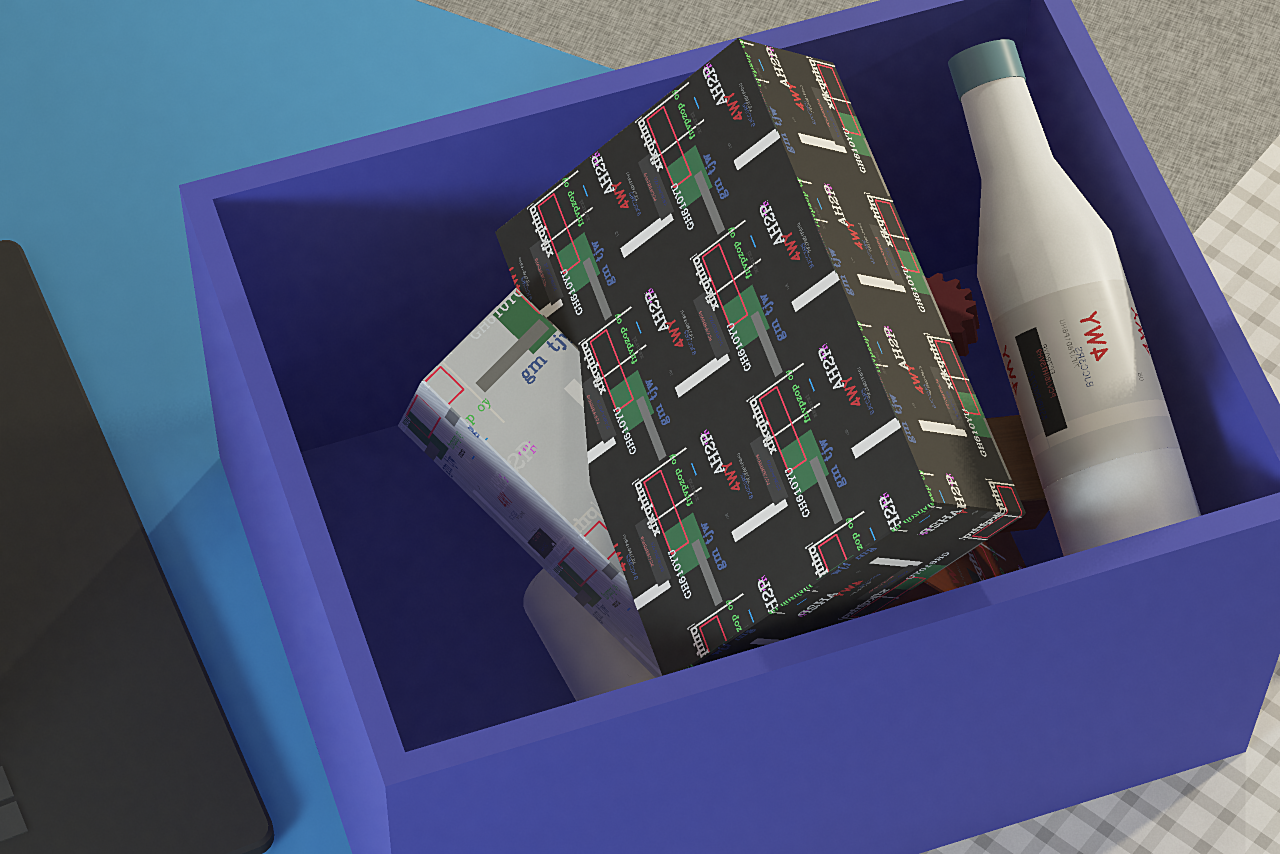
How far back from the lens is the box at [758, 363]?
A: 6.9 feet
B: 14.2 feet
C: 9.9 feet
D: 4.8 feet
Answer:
D
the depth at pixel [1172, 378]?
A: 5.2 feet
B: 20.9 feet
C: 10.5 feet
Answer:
A
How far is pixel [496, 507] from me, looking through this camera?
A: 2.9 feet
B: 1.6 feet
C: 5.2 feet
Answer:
C
